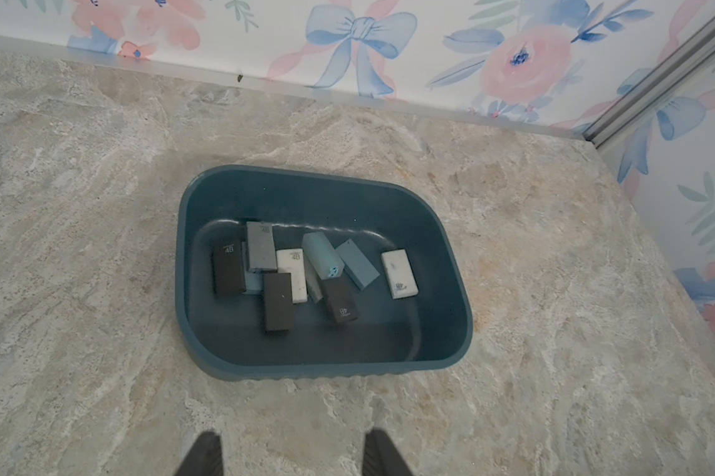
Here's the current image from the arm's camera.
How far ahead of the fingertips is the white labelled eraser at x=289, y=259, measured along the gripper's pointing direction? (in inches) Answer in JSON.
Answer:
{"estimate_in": 10.2}
